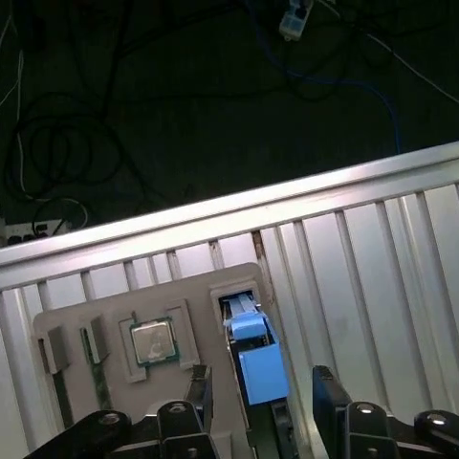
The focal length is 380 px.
the processor chip real width ... 33 mm
camera-to-processor chip distance ... 321 mm
